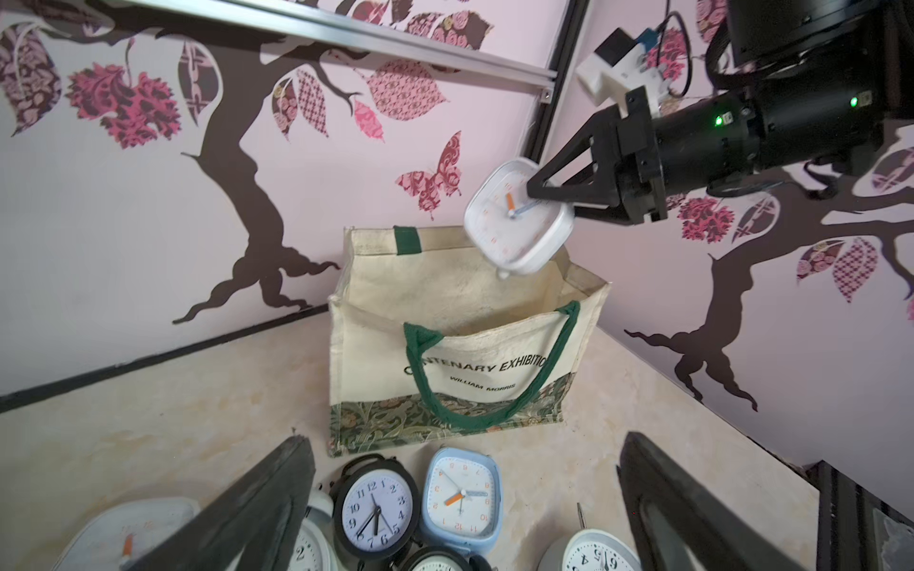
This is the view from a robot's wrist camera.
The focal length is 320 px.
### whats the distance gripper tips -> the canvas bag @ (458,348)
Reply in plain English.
The Euclidean distance from the gripper fingertips to the canvas bag @ (458,348) is 205 millimeters.

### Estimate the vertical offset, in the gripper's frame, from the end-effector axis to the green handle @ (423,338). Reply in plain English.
In the gripper frame, the vertical correction needed to align with the green handle @ (423,338) is 83 millimeters down.

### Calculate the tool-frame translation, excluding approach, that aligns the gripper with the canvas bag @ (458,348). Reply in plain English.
The alignment correction needed for the canvas bag @ (458,348) in the gripper's frame is 2 millimeters left and 106 millimeters down.

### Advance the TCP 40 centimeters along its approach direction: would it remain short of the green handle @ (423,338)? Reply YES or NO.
NO

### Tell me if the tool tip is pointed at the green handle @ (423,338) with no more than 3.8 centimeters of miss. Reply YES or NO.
NO

